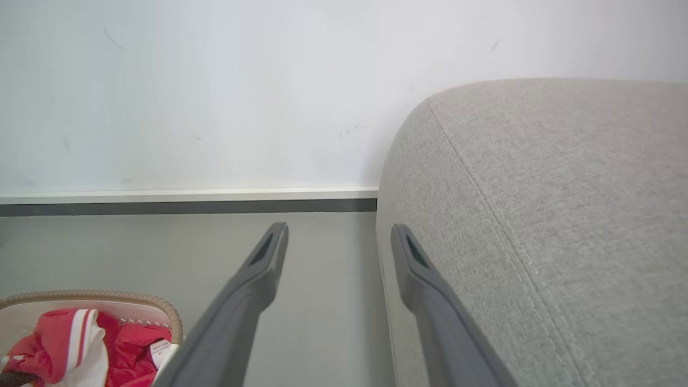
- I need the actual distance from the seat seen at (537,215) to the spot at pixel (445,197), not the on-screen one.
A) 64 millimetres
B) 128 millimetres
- A)
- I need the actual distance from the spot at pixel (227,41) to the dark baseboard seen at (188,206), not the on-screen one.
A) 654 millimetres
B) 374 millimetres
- B)
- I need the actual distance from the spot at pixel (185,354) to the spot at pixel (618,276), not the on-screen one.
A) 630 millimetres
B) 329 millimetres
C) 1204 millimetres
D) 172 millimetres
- D)
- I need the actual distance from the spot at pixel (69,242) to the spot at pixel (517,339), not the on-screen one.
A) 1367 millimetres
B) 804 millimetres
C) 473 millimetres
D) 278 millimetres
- B)
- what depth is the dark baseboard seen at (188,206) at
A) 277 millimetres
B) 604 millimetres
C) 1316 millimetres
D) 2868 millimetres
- B)
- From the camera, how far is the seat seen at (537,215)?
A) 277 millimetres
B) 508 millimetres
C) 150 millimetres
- C)
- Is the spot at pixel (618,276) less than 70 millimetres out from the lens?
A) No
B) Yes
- A)
